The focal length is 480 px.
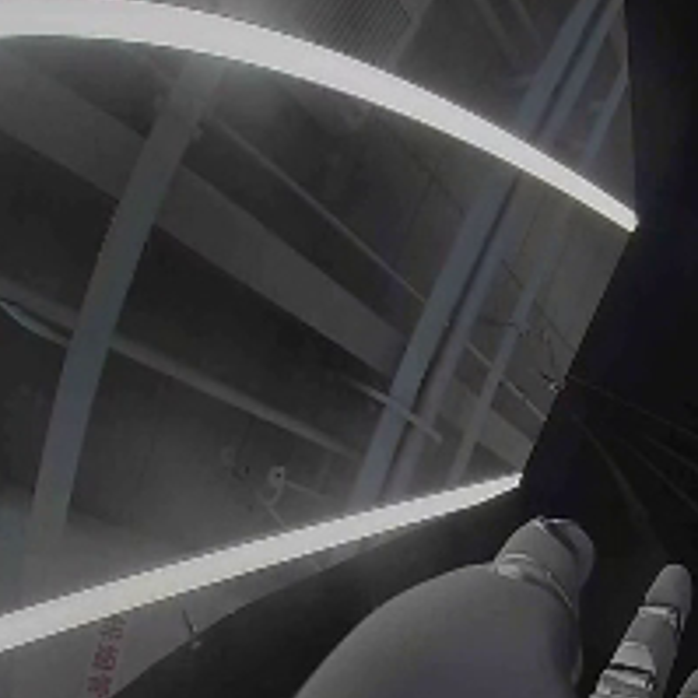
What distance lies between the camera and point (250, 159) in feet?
7.82

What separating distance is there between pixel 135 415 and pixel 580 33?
352.6 cm

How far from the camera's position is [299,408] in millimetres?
2551

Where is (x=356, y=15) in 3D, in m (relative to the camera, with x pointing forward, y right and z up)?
(2.510, -0.057, 1.447)

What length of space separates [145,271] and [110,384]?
1.424ft

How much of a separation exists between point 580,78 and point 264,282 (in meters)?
2.56

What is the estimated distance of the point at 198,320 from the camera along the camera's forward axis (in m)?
2.36

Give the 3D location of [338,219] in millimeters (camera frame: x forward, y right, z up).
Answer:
(2549, -70, 538)

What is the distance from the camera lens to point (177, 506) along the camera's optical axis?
240.2 cm

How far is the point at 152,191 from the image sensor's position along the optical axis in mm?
2056

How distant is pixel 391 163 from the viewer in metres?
2.62

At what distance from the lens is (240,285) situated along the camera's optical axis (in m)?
2.41

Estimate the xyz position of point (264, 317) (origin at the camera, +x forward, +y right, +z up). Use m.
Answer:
(2.459, -0.420, 0.133)

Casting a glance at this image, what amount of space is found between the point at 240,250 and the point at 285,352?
0.47 m

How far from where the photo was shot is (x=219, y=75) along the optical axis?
210.7 cm

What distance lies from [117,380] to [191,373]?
0.36 metres

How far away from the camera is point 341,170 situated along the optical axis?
8.333 feet

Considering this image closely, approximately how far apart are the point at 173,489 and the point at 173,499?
0.143ft
